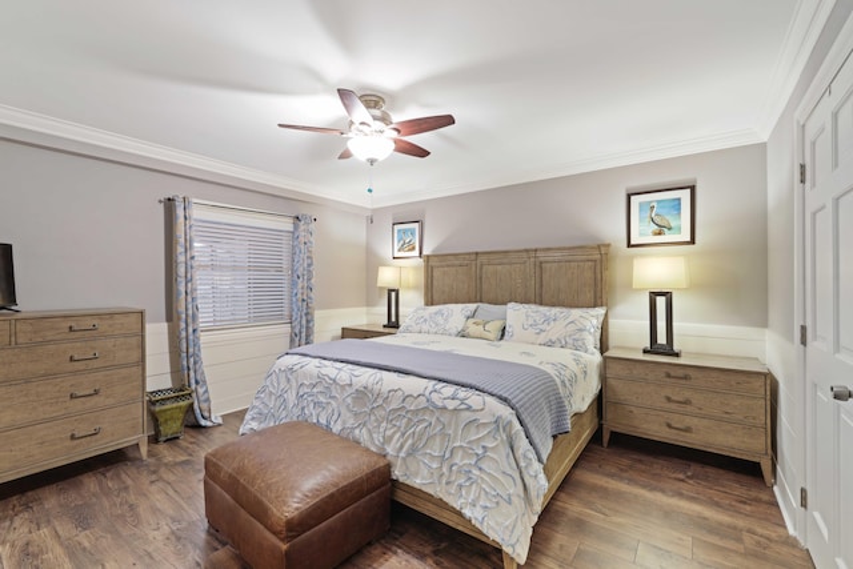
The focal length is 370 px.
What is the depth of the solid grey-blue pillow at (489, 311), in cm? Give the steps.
Opposite edges: (474, 311), (506, 313)
True size ≈ 31.7 cm
Size in pixels = sqrt((506 - 474)^2 + (313 - 311)^2) = 32 px
Distance from the camera = focal length * true size / size in pixels = 370 * 31.7 / 32 = 366.5 cm
